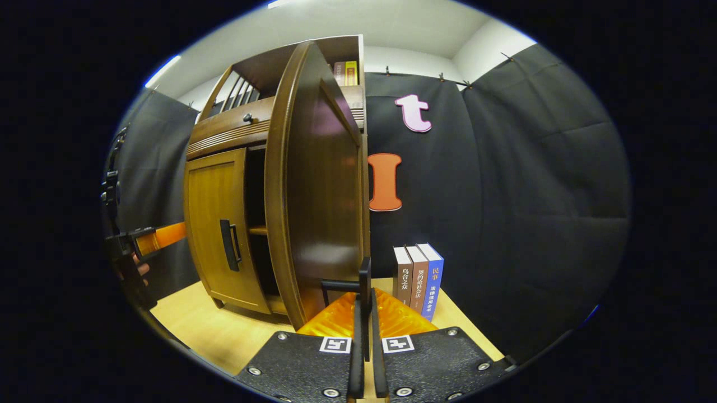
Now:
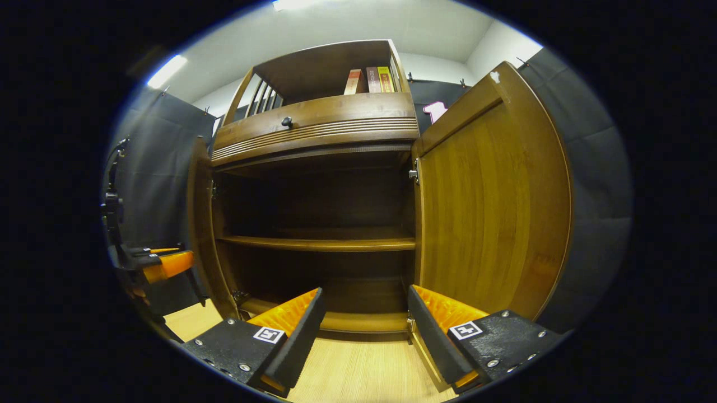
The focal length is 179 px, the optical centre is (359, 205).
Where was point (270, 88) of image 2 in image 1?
[247, 84]
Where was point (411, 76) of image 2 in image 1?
[388, 70]
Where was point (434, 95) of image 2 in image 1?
[408, 89]
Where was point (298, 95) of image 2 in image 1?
[271, 90]
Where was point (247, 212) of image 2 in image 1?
hidden
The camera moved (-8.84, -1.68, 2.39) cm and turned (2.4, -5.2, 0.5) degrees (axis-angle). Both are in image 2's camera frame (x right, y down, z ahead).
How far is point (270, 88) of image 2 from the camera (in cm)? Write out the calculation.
Same point in image 1: (247, 84)
Lens distortion: too large to triangulate
Depth ≈ 68.2 cm
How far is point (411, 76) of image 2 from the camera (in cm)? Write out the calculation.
Same point in image 1: (388, 70)
Lens distortion: too large to triangulate
Depth ≈ 91.5 cm
